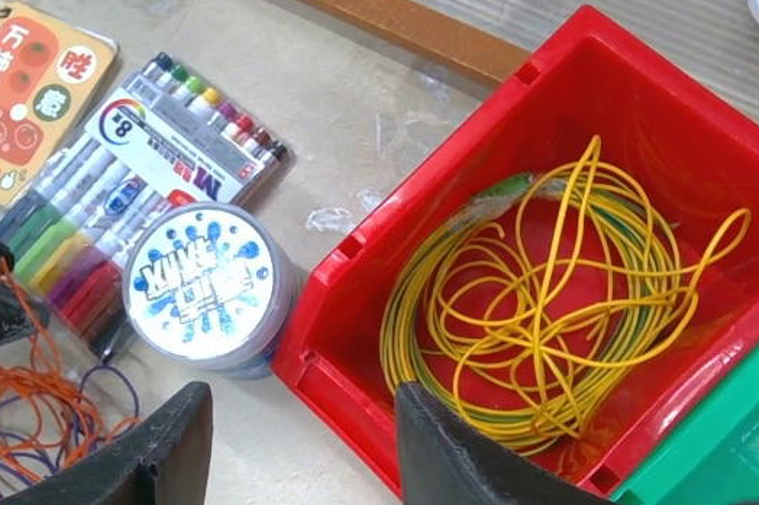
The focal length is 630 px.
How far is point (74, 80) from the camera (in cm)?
34.1
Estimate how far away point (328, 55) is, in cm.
32.6
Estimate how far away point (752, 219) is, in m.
0.224
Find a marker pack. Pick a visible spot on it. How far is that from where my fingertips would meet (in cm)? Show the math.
Where the fingertips would meet: at (301, 392), depth: about 15.0 cm
Marker pack: at (171, 148), depth: about 31.7 cm
Ahead = object depth - fingertip depth = 31.7 - 15.0 = 16.7 cm
Right of the fingertips: about -6.8 cm
Down from the fingertips: about -10.6 cm
Straight-line distance = sqrt(ahead^2 + right^2 + down^2) = sqrt(16.7^2 + (-6.8)^2 + (-10.6)^2) = 20.9 cm
